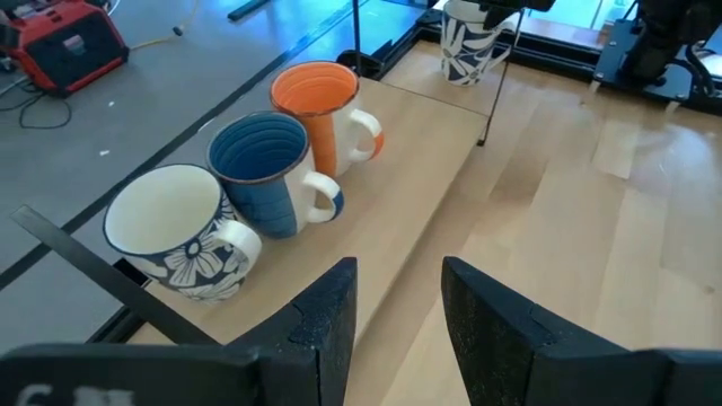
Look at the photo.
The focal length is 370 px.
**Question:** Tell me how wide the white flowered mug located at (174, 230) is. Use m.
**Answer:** 0.078

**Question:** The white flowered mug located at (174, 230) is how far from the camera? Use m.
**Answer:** 0.275

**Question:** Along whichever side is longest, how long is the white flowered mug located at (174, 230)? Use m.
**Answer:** 0.118

